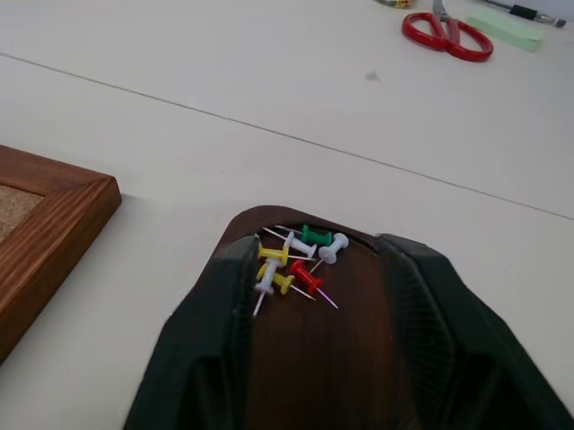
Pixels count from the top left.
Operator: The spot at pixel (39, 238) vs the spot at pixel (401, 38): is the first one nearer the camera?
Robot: Yes.
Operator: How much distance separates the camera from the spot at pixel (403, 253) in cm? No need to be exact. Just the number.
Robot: 8
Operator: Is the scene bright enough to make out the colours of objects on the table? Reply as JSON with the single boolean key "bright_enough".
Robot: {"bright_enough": true}
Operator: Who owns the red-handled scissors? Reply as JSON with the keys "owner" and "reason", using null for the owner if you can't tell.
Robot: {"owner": null, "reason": "The photo doesn't show who owns the scissors."}
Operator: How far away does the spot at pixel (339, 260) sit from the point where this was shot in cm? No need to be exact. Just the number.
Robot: 16
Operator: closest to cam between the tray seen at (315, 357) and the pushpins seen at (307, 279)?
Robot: tray
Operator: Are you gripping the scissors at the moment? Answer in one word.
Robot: No
